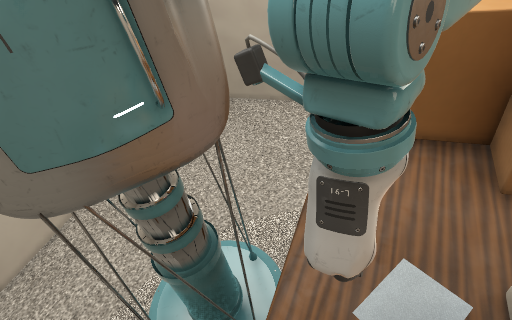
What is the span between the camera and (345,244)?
0.217m

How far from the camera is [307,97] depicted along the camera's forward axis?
0.188 meters

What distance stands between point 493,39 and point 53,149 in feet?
2.148

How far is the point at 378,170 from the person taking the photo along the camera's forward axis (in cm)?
18.2

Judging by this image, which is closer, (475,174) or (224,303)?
(475,174)

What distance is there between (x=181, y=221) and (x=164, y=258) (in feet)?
0.349

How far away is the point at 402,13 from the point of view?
118mm

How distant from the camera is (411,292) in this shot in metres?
0.440

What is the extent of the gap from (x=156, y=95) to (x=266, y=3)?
1.710 m

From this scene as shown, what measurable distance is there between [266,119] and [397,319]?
178.8 cm

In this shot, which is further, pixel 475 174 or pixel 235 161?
pixel 235 161

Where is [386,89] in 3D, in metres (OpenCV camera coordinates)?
(0.065, -0.035, 0.155)

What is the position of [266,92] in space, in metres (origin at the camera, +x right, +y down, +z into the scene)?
(0.077, -0.495, 2.285)

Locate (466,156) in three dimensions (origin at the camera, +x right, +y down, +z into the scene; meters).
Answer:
(0.409, -0.007, 0.606)

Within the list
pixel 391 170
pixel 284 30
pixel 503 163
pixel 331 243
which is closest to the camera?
pixel 284 30

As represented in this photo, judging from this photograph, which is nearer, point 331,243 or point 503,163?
point 331,243

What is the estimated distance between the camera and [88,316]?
4.269 ft

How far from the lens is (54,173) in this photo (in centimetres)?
39.2

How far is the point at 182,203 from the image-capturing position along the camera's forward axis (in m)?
0.647

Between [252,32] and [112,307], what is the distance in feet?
5.580

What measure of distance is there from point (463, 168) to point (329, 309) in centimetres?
37.5

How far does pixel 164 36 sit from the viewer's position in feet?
1.226

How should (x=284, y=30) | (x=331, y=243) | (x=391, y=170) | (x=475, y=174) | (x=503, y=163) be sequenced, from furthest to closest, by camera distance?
(x=475, y=174), (x=503, y=163), (x=331, y=243), (x=391, y=170), (x=284, y=30)
